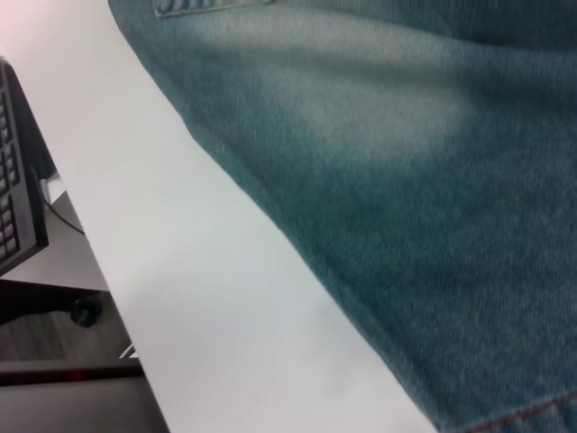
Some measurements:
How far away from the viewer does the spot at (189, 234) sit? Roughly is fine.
28 cm
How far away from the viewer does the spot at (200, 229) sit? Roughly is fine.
28 cm
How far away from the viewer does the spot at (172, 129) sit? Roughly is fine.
30 cm
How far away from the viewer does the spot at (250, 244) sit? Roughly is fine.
26 cm
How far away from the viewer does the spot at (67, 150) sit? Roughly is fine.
34 cm
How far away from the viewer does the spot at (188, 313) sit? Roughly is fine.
27 cm
